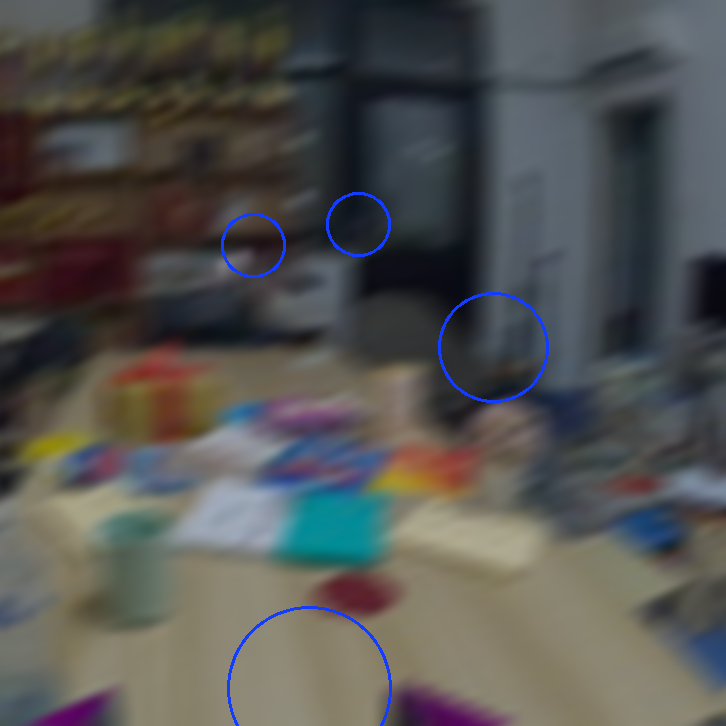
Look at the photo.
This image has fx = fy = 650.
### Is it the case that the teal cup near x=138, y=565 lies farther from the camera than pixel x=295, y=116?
No

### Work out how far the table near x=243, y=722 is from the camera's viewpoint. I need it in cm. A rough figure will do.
51

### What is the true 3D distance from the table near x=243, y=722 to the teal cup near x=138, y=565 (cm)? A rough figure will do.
20

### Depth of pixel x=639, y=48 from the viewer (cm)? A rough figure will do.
319

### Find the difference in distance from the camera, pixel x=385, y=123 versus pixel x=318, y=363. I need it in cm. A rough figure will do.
193

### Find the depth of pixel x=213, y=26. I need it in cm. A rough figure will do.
350

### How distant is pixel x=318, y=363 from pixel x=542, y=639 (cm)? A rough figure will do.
148

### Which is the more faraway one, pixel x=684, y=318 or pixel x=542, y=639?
pixel x=684, y=318

